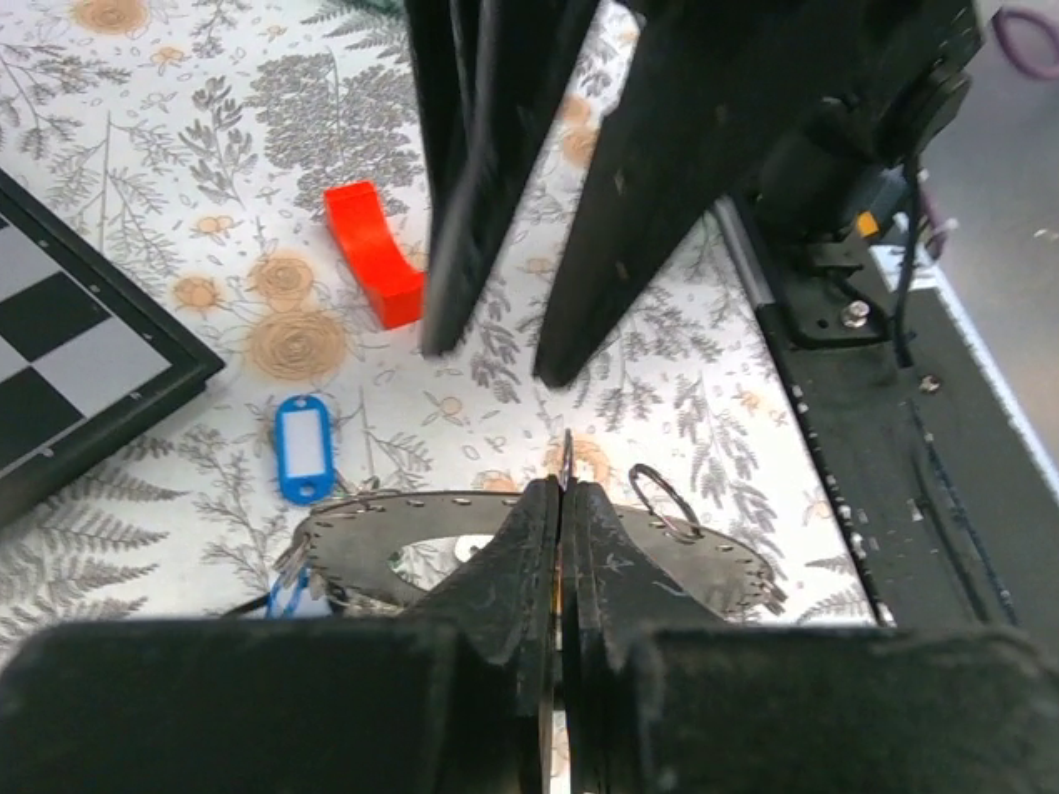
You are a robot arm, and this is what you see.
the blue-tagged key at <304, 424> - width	21 mm
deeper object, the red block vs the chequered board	the red block
